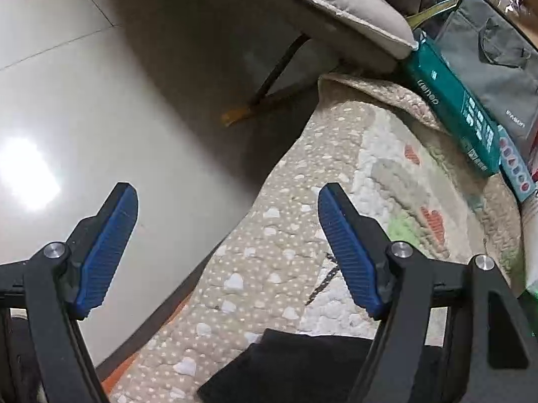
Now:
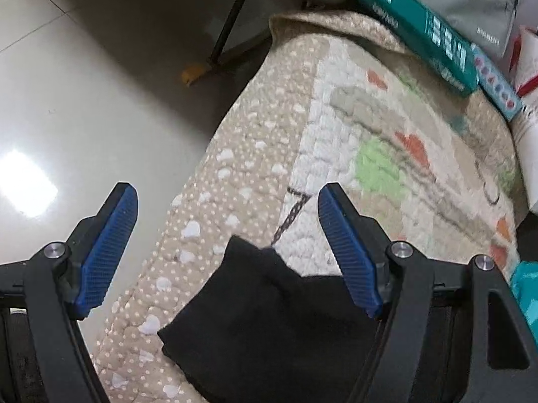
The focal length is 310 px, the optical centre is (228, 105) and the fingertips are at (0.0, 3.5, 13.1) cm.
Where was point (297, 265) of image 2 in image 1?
[326, 325]
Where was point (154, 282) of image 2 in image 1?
[194, 327]
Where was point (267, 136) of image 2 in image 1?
[313, 201]
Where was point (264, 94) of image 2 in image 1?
[311, 157]
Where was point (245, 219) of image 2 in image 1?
[286, 279]
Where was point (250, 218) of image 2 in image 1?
[290, 279]
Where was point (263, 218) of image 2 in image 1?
[302, 280]
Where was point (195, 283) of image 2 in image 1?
[234, 332]
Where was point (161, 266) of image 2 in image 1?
[202, 312]
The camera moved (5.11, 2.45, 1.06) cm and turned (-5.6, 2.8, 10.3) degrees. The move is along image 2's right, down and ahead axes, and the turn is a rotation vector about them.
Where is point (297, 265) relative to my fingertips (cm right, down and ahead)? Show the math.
Match in image 1: (326, 325)
Lens distortion: too large to triangulate
Estimated depth ≈ 22.8 cm
Right of the camera ≈ 5.8 cm
Down from the camera ≈ 13.4 cm
Offset = (right, down, depth) − fingertips = (5.8, 13.4, 22.8) − (0.0, 3.5, 13.1) = (5.8, 9.9, 9.7) cm
Would closing now pinch that exact spot? no
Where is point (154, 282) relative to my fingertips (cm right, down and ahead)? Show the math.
Match in image 1: (194, 327)
Lens distortion: too large to triangulate
Estimated depth ≈ 21.1 cm
Right of the camera ≈ -5.8 cm
Down from the camera ≈ 14.1 cm
Offset = (right, down, depth) − fingertips = (-5.8, 14.1, 21.1) − (0.0, 3.5, 13.1) = (-5.8, 10.6, 8.0) cm
Would closing now pinch that exact spot? no
